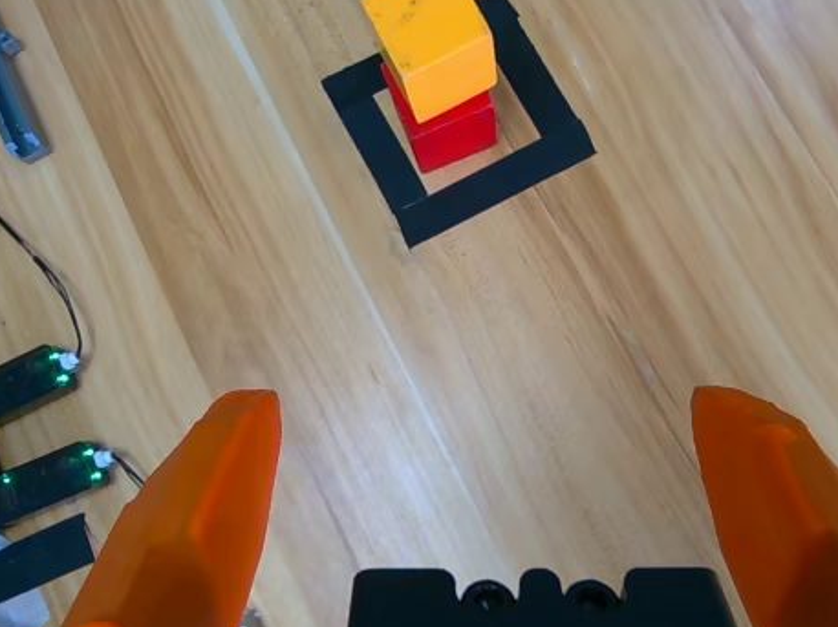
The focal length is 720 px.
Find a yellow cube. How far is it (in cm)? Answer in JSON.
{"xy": [432, 30], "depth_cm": 27.8}
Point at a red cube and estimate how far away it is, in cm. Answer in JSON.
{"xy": [456, 134], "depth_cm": 32.8}
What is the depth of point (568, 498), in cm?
32.9
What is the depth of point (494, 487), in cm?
33.3
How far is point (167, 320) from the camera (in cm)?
35.7
